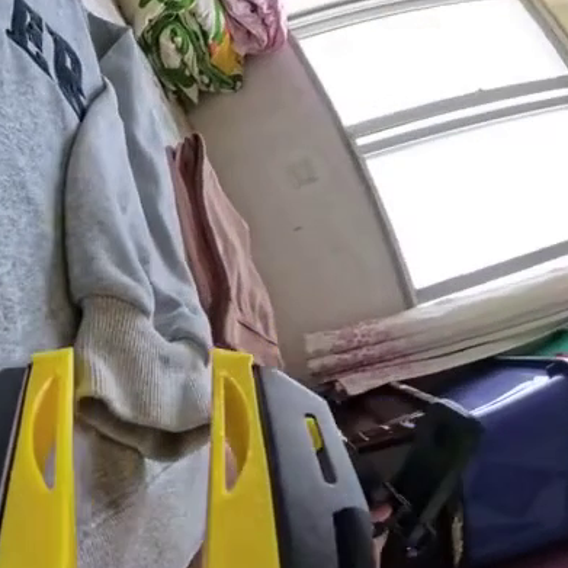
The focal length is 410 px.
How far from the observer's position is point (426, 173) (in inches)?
82.80

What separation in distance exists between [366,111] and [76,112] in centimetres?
204.4

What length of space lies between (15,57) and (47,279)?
7.63 inches

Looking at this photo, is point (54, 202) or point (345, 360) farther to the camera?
point (345, 360)

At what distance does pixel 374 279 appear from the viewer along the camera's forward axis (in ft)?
5.82

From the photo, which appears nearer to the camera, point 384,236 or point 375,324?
point 375,324

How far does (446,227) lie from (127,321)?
210.1 cm

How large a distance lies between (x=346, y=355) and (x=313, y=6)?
1.92 meters

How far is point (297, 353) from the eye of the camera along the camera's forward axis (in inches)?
66.80

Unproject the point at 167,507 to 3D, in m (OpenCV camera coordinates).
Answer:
(-0.075, 0.158, 0.252)

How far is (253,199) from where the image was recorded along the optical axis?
1833 mm

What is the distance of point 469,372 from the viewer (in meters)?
1.50

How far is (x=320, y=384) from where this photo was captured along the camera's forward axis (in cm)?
152.6

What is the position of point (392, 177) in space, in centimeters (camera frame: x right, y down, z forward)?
(57.3, -53.7, 210.3)

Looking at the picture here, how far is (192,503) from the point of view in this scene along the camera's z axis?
0.30 metres

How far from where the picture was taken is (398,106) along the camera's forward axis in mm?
2126

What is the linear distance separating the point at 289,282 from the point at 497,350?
2.901 feet

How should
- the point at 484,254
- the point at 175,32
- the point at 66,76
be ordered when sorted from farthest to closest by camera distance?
the point at 484,254, the point at 175,32, the point at 66,76

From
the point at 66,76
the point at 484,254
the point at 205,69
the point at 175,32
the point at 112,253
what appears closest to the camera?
the point at 112,253

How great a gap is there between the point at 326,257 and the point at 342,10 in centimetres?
154.3

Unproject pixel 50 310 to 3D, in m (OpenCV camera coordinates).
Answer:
(-0.129, 0.012, 0.200)

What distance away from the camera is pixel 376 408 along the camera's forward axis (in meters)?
1.25

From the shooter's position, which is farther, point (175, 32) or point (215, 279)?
point (175, 32)
